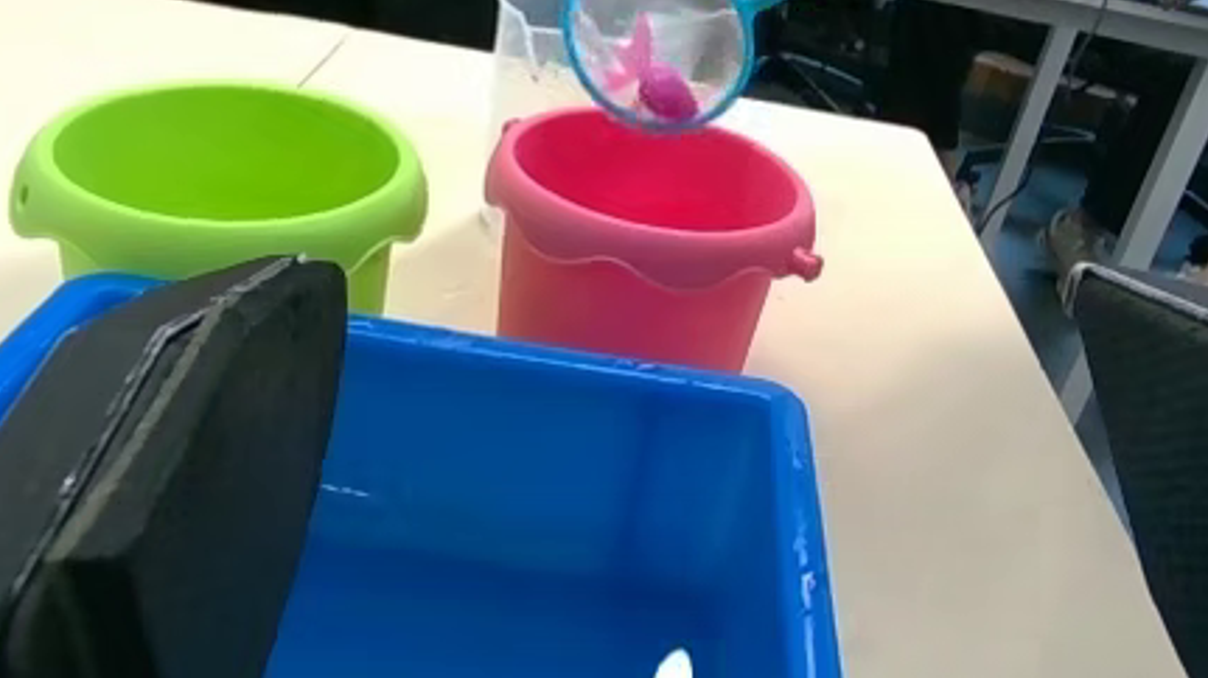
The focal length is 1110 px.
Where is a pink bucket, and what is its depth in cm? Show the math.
Position in the image: (646, 250)
Edges: (506, 215), (819, 267)
Size in the image = √((819 − 506)² + (267 − 215)²) = 317 px
Physical size ≈ 10.8 cm
Distance = focal length × physical size / size in the image = 1110 × 10.8 / 317 = 37.8 cm
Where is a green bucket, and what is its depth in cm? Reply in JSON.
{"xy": [161, 180], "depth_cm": 39.1}
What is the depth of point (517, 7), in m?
0.527
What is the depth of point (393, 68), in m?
0.741
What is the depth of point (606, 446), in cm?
30.0
